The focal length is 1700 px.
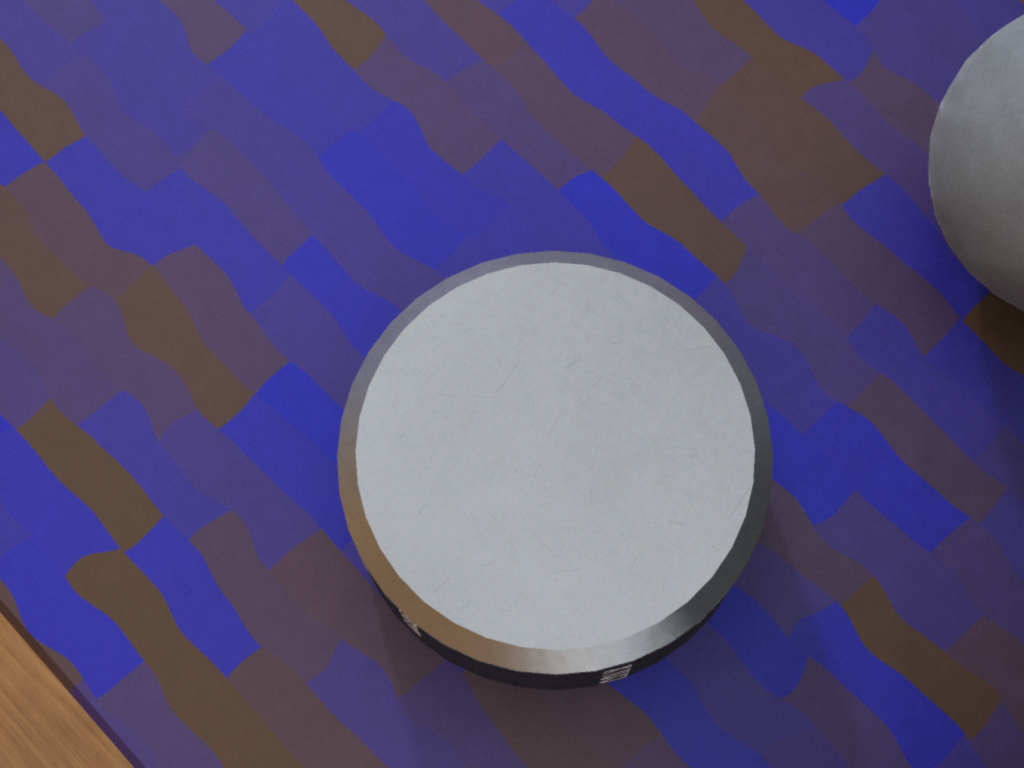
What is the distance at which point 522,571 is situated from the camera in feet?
1.05

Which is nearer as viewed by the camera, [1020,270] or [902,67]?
[1020,270]

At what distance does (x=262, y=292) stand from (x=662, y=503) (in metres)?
0.11

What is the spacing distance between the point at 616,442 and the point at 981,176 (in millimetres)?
87

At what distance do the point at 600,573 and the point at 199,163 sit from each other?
0.14m

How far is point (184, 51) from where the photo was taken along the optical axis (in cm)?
39.2

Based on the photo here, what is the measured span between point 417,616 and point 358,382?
4.8 centimetres

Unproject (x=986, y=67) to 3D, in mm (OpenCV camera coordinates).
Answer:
(93, -62, 333)

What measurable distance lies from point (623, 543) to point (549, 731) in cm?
4.9

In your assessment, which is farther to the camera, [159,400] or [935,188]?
[159,400]

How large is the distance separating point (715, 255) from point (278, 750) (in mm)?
142

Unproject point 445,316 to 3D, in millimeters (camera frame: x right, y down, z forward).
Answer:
(-13, -13, 336)

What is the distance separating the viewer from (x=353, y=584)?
0.36 meters

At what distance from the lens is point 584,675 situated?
325 mm

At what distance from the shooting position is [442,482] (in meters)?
0.33

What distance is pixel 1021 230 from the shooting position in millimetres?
325

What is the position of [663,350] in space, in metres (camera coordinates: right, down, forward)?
(0.030, -0.007, 0.333)

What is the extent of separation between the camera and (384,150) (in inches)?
15.13

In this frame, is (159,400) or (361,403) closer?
(361,403)

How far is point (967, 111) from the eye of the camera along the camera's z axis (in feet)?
1.09

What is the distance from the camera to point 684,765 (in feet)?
1.13
